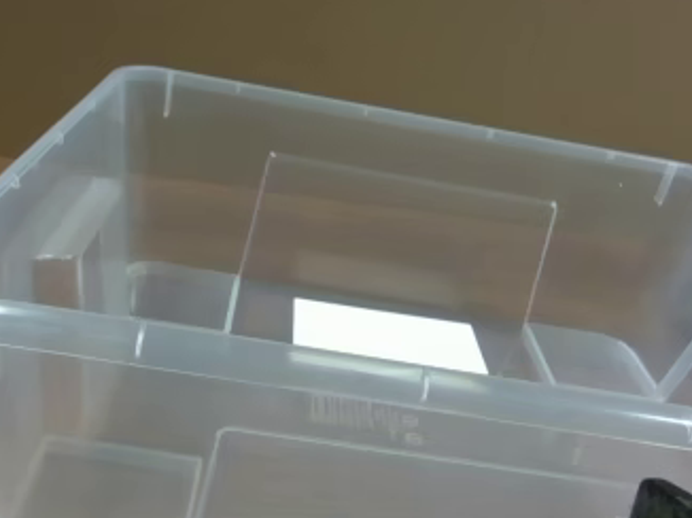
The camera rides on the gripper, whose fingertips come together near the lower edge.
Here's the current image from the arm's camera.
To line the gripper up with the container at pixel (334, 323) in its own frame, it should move 1 inch to the right and 6 inches down.
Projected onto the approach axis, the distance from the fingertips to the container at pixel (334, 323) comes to 12 inches.
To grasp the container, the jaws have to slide right.
